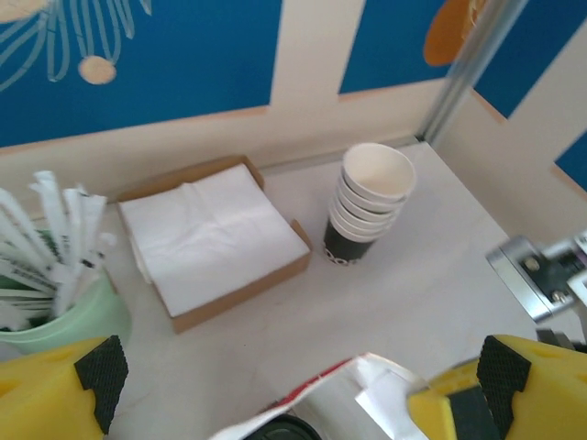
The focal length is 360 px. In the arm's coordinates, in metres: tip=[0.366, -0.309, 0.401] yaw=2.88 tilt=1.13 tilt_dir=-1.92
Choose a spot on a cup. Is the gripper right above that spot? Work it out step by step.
Cup: pixel (101, 313)
Where the gripper would land: below the picture
Offset right in the picture ≈ -0.151 m
Offset up in the picture ≈ 0.119 m
Picture right, in the arm's axes = (cos(yaw), sin(yaw)) = (cos(2.88), sin(2.88)) = (-0.966, 0.259)
Picture up, in the arm's axes = (-sin(yaw), cos(yaw)) = (-0.259, -0.966)
Move = offset right × picture right + offset up × picture up = -0.151 × (-0.966, 0.259) + 0.119 × (-0.259, -0.966) = (0.115, -0.154) m
New position = tip + move = (0.366, -0.309) + (0.115, -0.154) = (0.481, -0.463) m
Distance to move = √(0.115² + (-0.154)²) = 0.192 m
Lined up (within 0.02 m)? 0.192 ≥ 0.02, so no
